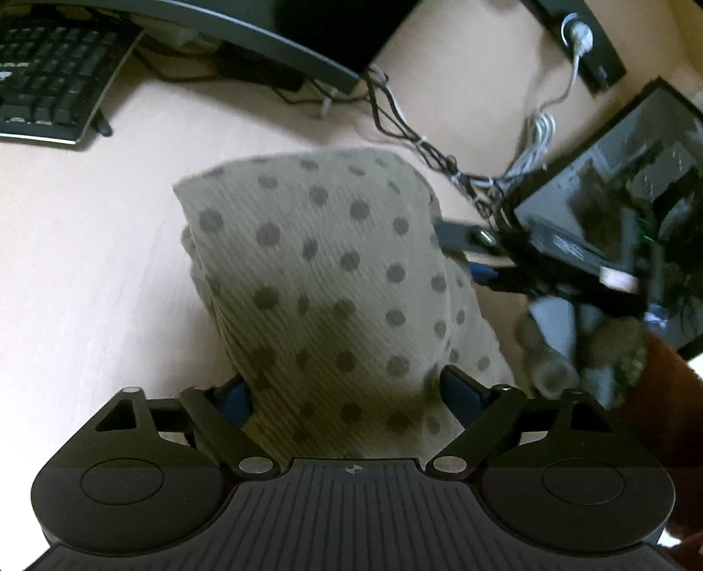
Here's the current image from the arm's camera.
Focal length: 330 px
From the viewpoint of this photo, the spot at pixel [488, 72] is 372 millimeters away.
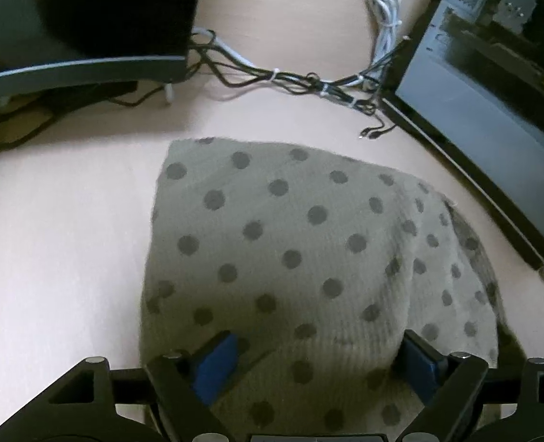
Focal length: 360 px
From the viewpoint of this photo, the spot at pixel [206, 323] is 138 millimeters away.
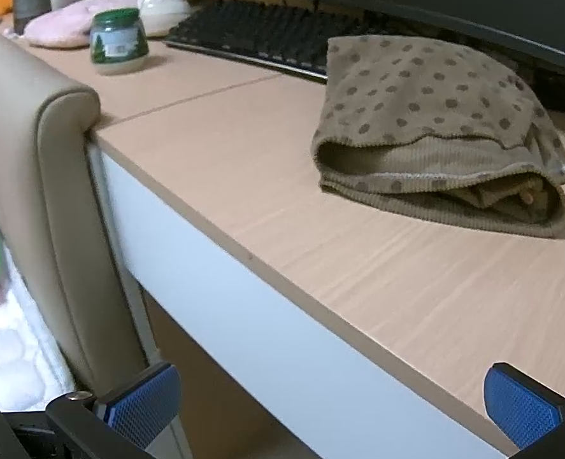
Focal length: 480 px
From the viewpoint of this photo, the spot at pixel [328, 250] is 313 millimeters away.
